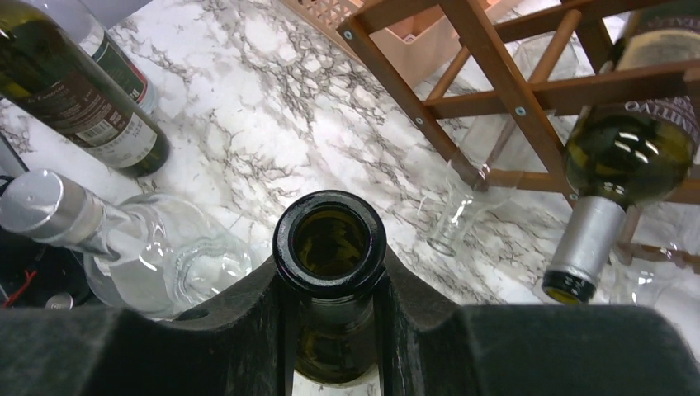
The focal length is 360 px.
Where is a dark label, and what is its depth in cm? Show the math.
Pixel: (110, 58)
Edge pixels: (99, 46), (144, 96)
Span in the image = sqrt((144 - 99)^2 + (96 - 46)^2) = 67 px
True span: about 7.4 cm
Distance = focal length * true span / span in the image = 360 * 7.4 / 67 = 39.8 cm
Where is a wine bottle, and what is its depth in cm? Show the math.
Pixel: (54, 82)
Edge pixels: (43, 123), (97, 65)
Span in the image = sqrt((97 - 43)^2 + (123 - 65)^2) = 79 px
True span: about 7.0 cm
Distance = focal length * true span / span in the image = 360 * 7.0 / 79 = 31.9 cm
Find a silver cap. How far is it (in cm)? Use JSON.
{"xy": [596, 222], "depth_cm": 22.5}
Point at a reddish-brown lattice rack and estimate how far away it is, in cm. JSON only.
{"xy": [521, 98], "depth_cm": 25.7}
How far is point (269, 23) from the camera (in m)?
0.525
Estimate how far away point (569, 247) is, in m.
0.224
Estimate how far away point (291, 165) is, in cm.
43.3
